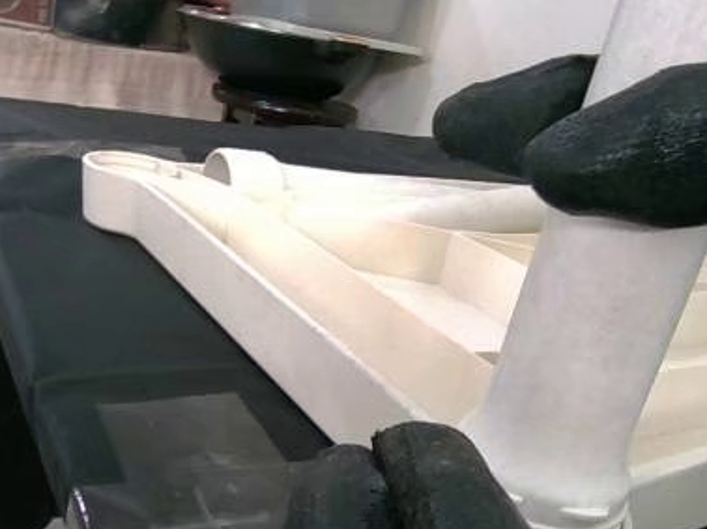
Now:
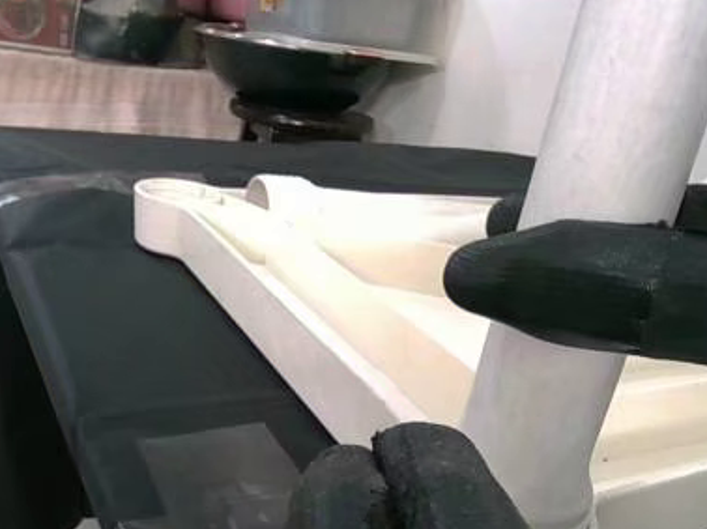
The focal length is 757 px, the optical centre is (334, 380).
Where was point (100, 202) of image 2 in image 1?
[68, 171]
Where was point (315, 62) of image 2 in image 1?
[299, 48]
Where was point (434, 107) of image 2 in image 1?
[419, 99]
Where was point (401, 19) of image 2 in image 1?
[388, 8]
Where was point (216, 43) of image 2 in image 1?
[199, 25]
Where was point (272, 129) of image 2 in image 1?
[254, 116]
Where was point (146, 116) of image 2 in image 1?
[127, 98]
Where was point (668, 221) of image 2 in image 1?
moved
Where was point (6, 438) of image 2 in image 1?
out of view
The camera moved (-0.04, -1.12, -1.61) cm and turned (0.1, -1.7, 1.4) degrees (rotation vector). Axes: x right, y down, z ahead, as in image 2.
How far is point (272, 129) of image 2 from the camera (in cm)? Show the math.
Match in image 1: (254, 116)
Lens distortion: small
Corrected for the turn = (254, 116) rotated by (-0.1, 1.7, -1.4) degrees = (270, 120)
Shift in y = 120 − 129 = -9 px, too small to triangulate
Depth ≈ 114.4 cm
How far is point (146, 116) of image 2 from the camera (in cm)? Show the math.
Match in image 1: (127, 98)
Lens distortion: small
Corrected for the turn = (127, 98) rotated by (-0.1, 1.7, -1.4) degrees = (144, 107)
Shift in y = 107 − 116 = -9 px, too small to triangulate
Depth ≈ 124.3 cm
